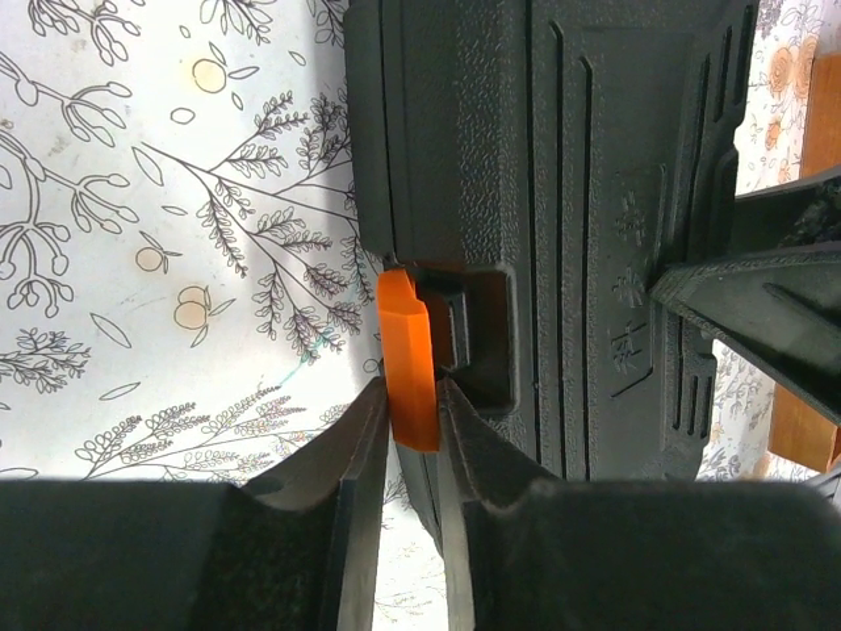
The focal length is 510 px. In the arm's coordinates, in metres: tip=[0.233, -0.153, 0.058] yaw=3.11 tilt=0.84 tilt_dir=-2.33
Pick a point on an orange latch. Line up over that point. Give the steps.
Orange latch: pixel (404, 318)
Going straight down, the gripper lands at: (334, 343)
Error right in the image ≈ -0.012 m, ignoring height (the point only appears right of the landing spot because of the viewpoint)
Error up in the image ≈ 0.026 m
Image right, in the arm's axes = (cos(yaw), sin(yaw)) = (cos(3.11), sin(3.11)) = (-1.000, 0.032)
Image up, in the arm's axes = (-sin(yaw), cos(yaw)) = (-0.032, -1.000)
Move = error right × image right + error up × image up = -0.012 × (-1.000, 0.032) + 0.026 × (-0.032, -1.000) = (0.011, -0.026) m
Target = tip + move = (0.233, -0.153) + (0.011, -0.026) = (0.244, -0.179) m
Distance to move = √(0.011² + (-0.026)²) = 0.028 m
Lined up before moving (within 0.02 m)? 0.028 ≥ 0.02, so no
